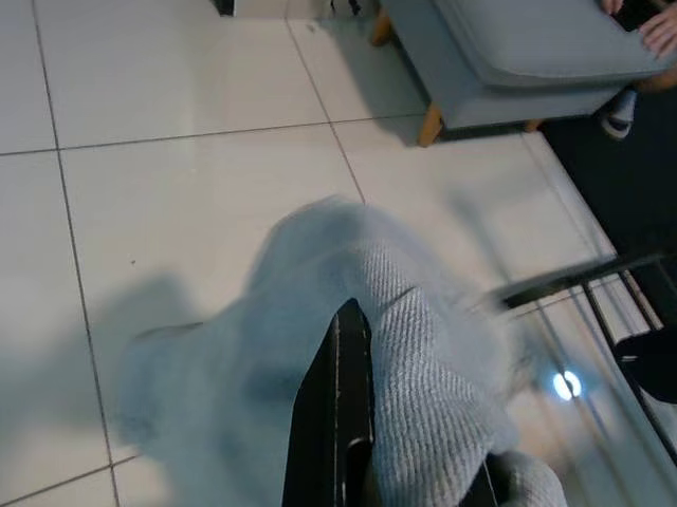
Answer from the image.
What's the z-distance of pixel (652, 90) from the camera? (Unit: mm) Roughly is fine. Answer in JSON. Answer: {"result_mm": 1082}
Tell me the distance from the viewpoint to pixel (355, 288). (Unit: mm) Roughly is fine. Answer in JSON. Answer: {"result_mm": 106}
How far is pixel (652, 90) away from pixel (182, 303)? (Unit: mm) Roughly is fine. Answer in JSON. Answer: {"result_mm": 1219}
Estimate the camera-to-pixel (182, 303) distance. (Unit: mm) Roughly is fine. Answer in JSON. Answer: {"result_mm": 828}
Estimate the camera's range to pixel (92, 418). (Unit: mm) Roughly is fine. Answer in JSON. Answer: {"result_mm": 711}
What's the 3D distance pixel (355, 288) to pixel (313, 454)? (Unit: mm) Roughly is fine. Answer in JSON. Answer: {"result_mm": 46}
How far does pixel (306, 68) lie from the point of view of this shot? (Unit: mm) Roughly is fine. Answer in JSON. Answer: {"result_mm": 1159}
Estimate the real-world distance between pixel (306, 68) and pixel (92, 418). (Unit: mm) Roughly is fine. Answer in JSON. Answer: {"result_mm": 943}
